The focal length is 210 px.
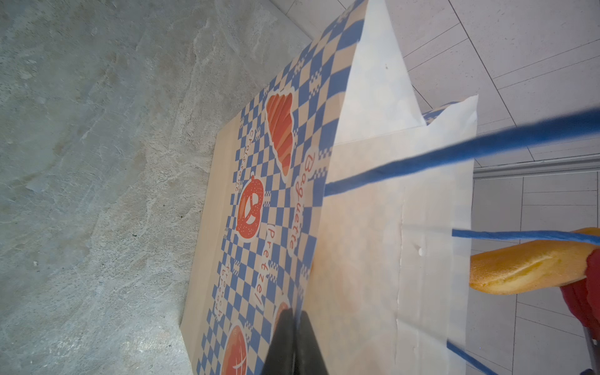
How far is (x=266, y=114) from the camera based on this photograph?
175mm

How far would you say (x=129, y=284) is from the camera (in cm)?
26.2

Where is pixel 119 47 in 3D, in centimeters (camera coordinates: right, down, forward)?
(-21.6, -16.8, 25.8)

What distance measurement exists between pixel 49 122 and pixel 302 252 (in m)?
0.317

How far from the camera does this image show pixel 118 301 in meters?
0.256

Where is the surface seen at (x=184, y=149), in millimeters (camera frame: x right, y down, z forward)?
(-155, -56, 296)

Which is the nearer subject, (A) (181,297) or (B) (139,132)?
(B) (139,132)

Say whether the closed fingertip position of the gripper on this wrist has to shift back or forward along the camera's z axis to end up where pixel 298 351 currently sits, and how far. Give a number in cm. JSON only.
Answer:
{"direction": "back", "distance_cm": 3.0}

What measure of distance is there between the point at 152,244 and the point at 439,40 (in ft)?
1.961

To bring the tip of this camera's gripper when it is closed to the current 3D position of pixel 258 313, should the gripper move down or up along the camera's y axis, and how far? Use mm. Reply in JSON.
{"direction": "down", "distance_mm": 19}

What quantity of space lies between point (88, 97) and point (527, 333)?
1.066m

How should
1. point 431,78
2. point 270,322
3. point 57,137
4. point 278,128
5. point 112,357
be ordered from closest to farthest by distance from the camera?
point 270,322 → point 278,128 → point 57,137 → point 112,357 → point 431,78

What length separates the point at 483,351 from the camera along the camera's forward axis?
0.651 m

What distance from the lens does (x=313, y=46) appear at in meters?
0.127

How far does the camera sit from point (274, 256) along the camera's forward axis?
0.409ft

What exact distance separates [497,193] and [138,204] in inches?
38.92

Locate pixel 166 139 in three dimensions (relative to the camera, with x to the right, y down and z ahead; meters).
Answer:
(-0.173, -0.068, 0.284)

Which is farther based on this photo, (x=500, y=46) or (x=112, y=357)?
(x=500, y=46)

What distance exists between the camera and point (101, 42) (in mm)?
250

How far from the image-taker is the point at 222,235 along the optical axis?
22.0 cm

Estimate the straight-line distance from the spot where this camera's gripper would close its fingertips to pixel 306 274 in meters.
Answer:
0.023

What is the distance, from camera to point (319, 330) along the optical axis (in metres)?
0.237

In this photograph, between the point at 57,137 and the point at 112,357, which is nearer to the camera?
the point at 57,137

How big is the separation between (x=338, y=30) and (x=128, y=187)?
0.287m

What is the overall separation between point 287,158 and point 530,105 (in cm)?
65.4

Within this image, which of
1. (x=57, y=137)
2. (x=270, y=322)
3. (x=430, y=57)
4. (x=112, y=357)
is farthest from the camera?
(x=430, y=57)

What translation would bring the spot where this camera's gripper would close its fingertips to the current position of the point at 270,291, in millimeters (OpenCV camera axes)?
(-14, 3, 26)
